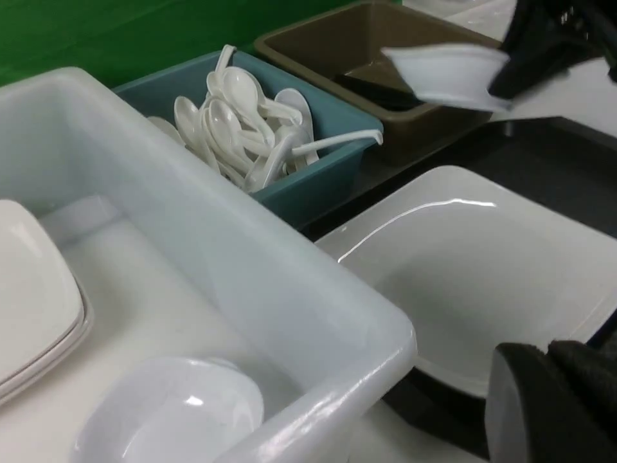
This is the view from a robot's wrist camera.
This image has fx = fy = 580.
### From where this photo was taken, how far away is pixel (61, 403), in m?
About 0.474m

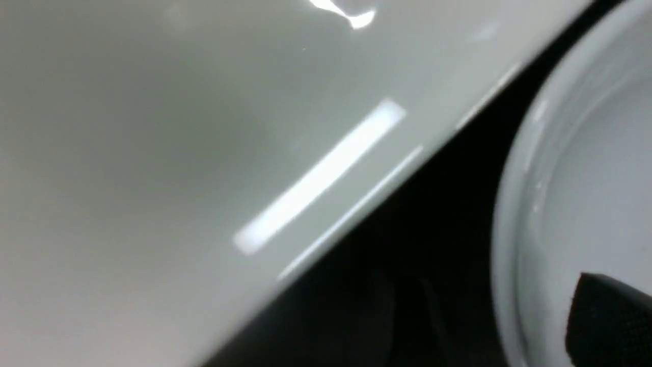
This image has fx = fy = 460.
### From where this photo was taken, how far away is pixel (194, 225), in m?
About 0.105m

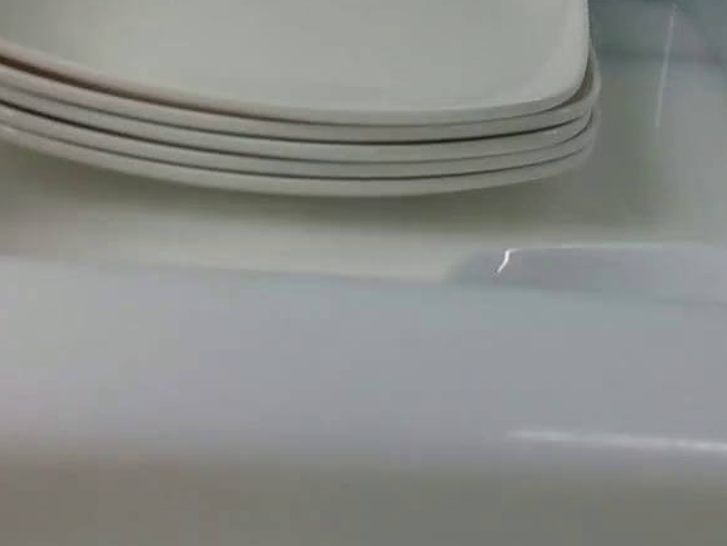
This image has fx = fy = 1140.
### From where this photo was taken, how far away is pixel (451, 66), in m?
About 0.461m

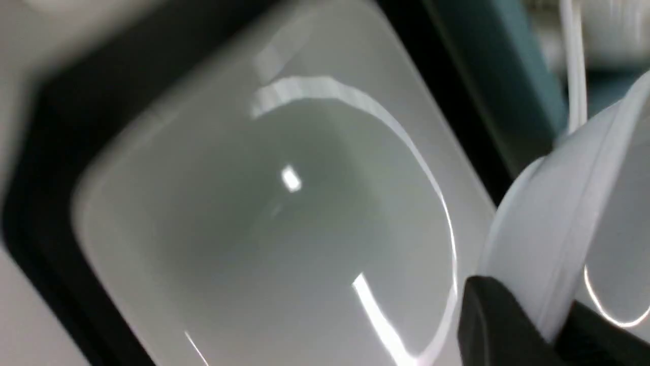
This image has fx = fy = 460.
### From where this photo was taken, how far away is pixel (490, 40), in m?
About 0.286m

